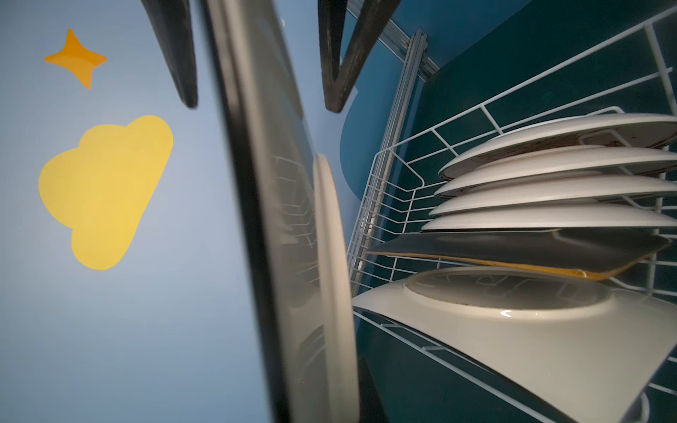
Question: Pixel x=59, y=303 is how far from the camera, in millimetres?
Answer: 347

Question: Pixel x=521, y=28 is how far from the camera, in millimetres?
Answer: 461

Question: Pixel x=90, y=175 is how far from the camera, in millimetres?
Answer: 365

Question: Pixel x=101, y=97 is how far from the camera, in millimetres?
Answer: 371

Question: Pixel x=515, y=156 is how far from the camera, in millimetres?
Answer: 202

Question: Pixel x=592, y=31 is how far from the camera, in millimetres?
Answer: 350

